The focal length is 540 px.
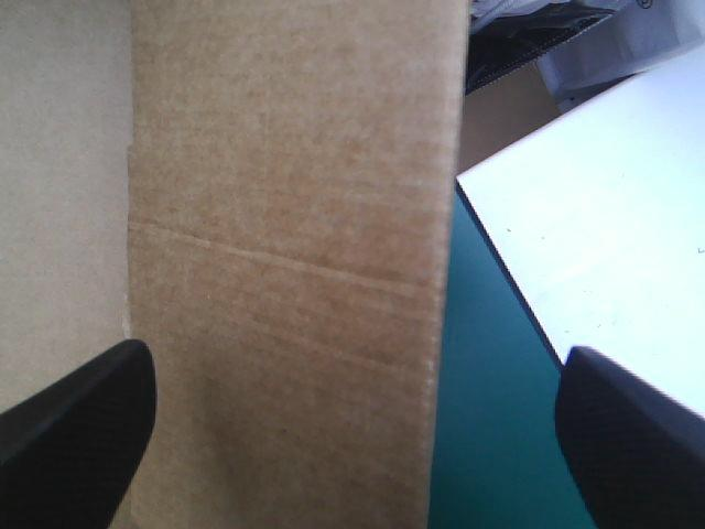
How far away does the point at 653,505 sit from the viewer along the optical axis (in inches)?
3.44

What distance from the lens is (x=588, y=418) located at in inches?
4.25

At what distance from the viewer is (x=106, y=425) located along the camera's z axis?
0.329 feet

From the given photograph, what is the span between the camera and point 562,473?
0.740 feet

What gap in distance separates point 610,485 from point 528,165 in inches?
7.90

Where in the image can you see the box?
[285,166]

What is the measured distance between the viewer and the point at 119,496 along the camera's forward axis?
0.107m

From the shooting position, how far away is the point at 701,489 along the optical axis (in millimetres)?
76

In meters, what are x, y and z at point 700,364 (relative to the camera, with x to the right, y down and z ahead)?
(0.177, 0.063, 0.278)

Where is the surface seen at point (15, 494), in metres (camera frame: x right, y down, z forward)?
(-0.046, 0.035, 0.075)

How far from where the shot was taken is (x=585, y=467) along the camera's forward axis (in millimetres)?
109

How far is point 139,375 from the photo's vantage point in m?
0.113
